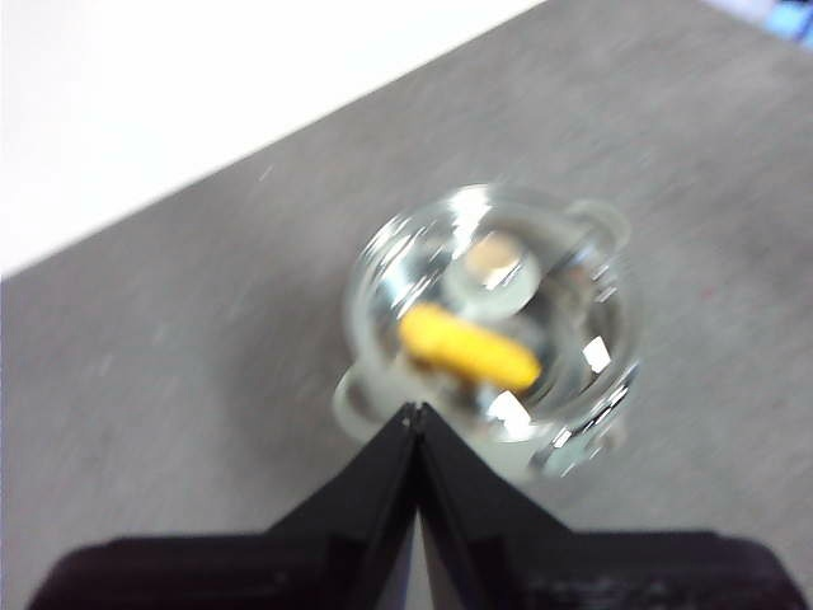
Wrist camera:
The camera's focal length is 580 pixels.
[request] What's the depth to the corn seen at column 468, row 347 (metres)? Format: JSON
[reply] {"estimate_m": 0.519}
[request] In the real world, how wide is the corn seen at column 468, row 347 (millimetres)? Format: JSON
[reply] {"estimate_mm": 51}
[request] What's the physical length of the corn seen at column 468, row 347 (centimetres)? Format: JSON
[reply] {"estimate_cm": 13.5}
